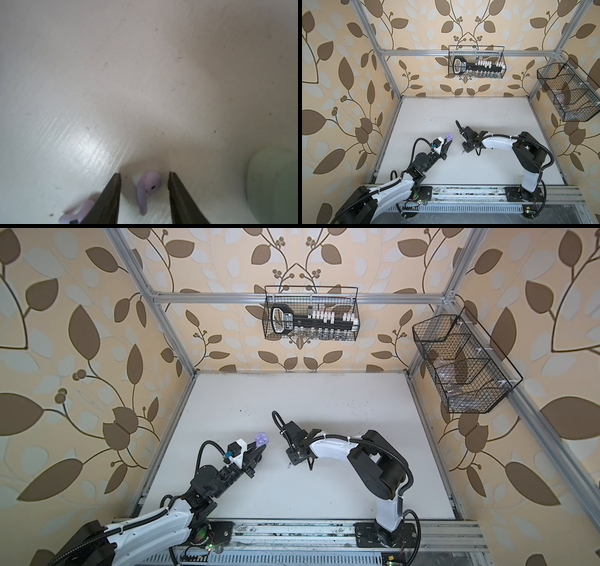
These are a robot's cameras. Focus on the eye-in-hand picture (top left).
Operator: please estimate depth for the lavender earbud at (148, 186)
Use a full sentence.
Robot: Relative to the camera, the lavender earbud at (148, 186) sits at a depth of 3.7 inches.
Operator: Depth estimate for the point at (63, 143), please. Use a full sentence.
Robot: The distance from the camera to the point at (63, 143) comes out to 3.6 inches.
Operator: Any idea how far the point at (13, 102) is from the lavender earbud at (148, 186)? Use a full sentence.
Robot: The point at (13, 102) and the lavender earbud at (148, 186) are 4.5 inches apart.
